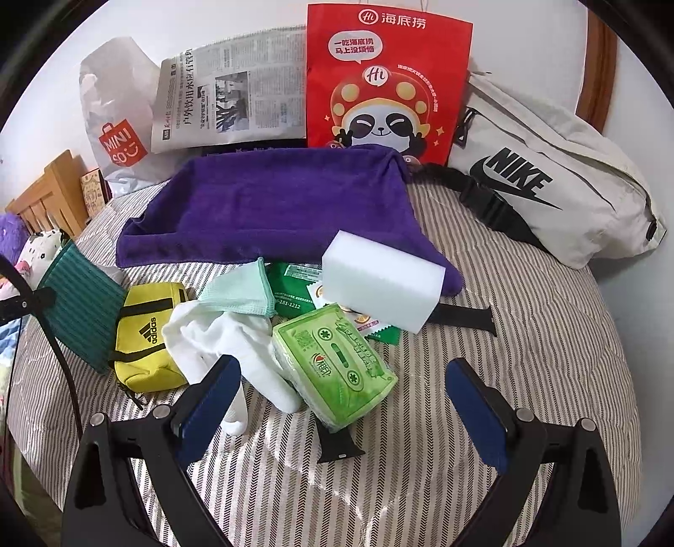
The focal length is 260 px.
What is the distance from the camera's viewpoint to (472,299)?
225mm

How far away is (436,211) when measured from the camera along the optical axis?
31.8 cm

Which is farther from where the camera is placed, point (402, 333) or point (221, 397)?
point (402, 333)

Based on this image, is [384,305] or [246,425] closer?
[246,425]

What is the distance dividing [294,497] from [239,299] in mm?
148

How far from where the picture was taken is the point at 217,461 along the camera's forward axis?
13.0 centimetres

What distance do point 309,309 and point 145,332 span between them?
0.485 feet

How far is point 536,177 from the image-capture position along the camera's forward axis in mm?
244

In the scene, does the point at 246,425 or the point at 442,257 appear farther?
the point at 442,257

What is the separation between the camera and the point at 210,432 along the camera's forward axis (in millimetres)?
74

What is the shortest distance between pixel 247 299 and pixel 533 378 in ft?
0.822

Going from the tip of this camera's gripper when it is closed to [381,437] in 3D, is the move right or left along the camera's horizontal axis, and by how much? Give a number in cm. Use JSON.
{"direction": "right", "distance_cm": 2.5}

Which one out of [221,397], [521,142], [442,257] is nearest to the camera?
[221,397]

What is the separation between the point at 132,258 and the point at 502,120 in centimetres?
52.5

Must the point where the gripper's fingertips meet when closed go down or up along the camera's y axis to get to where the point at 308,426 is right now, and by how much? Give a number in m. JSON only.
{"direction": "down", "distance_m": 0.057}

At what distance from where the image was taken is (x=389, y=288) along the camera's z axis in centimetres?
16.7

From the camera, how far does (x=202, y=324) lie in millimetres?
167

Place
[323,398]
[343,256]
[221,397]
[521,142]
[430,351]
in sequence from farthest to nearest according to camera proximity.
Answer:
[521,142]
[430,351]
[343,256]
[323,398]
[221,397]

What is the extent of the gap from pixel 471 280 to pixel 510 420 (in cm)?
20.2

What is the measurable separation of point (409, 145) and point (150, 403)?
44.9cm

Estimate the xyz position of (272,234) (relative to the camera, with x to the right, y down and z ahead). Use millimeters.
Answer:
(-62, -46, 220)

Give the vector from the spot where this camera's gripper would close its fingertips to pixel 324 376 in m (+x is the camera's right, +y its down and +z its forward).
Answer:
(-0.011, 0.015, 0.013)

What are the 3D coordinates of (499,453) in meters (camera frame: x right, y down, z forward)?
(0.049, 0.052, 0.058)

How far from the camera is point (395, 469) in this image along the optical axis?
0.440ft

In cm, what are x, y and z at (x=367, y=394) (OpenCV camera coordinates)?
(1.5, 6.4, 14.5)

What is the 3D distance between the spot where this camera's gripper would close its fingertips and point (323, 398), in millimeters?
29

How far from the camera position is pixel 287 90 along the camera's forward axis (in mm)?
303
